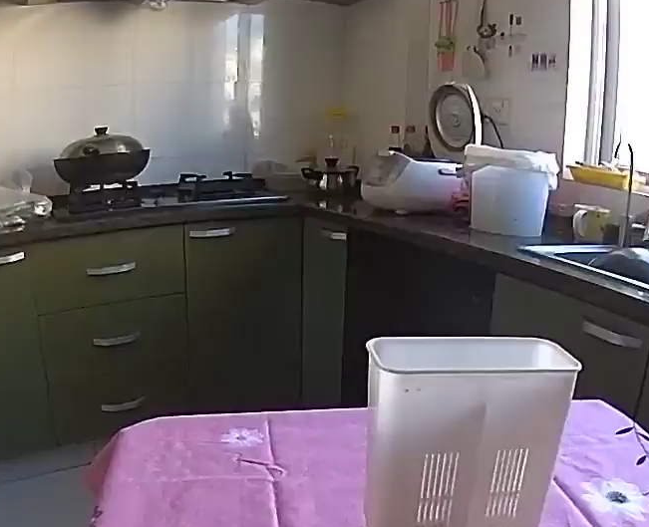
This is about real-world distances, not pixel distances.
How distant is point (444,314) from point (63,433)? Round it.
124cm.
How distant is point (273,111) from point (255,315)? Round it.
94cm.
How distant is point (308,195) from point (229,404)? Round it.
78cm.
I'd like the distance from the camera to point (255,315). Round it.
203cm.
